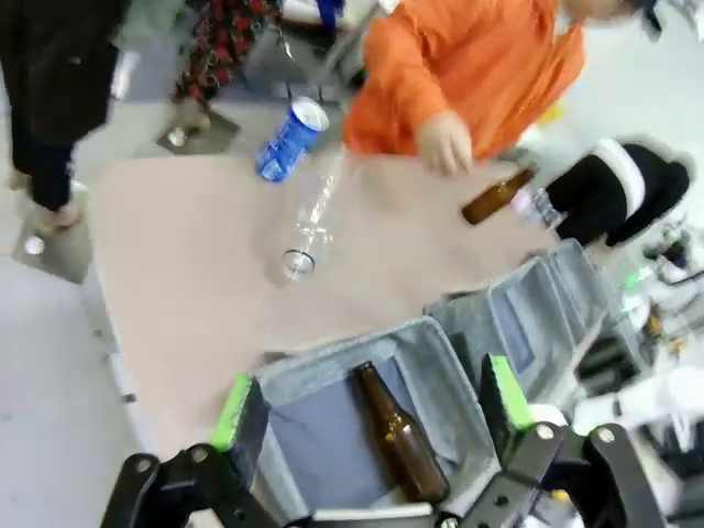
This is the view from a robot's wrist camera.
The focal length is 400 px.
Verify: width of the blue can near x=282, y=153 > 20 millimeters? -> yep
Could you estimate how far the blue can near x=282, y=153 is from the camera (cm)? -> 52.3 centimeters
